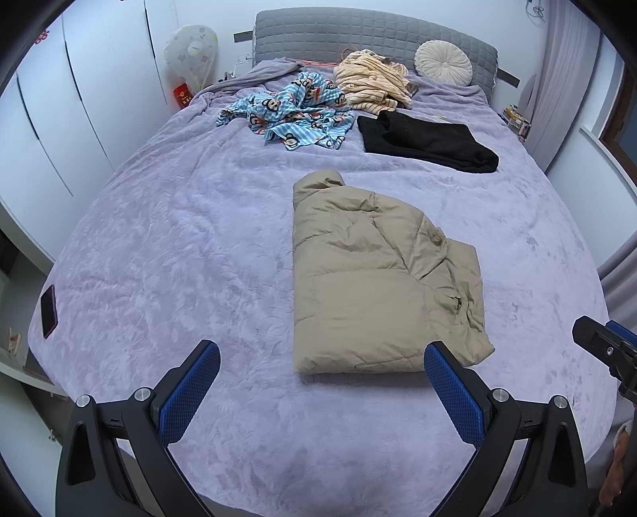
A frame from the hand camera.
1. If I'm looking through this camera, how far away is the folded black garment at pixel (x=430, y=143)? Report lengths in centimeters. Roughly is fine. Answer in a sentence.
The estimated depth of the folded black garment at pixel (x=430, y=143) from the camera is 67 centimeters.
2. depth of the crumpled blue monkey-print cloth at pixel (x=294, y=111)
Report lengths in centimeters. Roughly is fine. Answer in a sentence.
The distance from the camera to the crumpled blue monkey-print cloth at pixel (x=294, y=111) is 68 centimeters.
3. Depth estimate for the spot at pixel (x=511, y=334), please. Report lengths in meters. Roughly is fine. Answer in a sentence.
In camera coordinates, the spot at pixel (x=511, y=334) has a depth of 0.37 meters.
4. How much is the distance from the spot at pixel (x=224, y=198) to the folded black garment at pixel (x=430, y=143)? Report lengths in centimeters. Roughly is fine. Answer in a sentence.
The direct distance between the spot at pixel (x=224, y=198) and the folded black garment at pixel (x=430, y=143) works out to 65 centimeters.
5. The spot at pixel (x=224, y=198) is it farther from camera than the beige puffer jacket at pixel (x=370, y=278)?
yep
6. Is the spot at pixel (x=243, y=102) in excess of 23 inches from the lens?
yep
